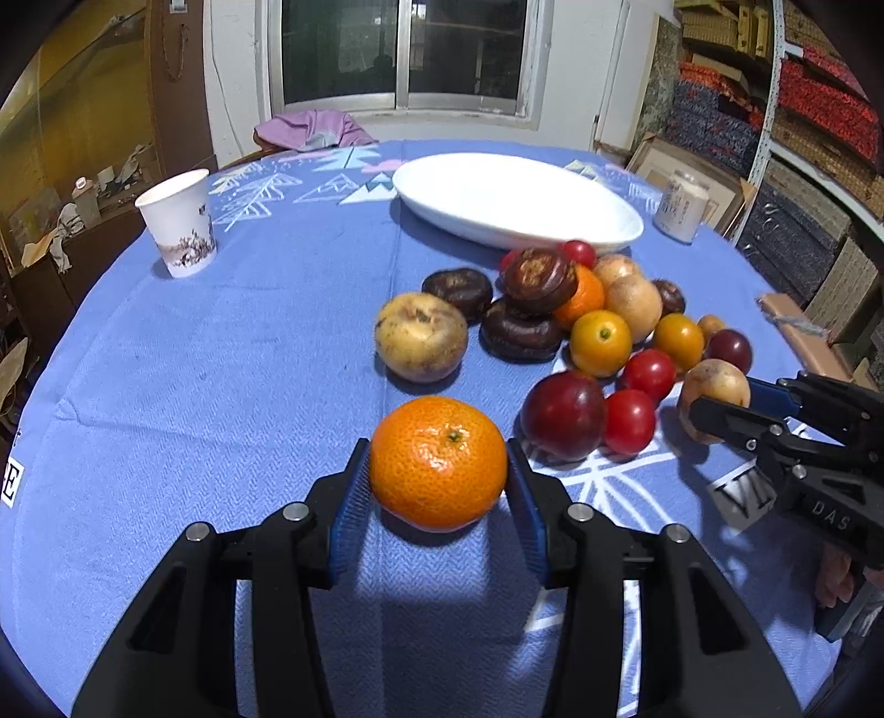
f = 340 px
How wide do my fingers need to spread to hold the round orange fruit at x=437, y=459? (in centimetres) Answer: 5
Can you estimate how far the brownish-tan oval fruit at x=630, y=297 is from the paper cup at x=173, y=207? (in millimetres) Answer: 339
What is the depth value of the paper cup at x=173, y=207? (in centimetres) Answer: 19
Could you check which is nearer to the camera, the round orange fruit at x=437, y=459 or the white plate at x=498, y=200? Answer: round orange fruit
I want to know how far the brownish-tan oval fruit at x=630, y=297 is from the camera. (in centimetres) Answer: 18
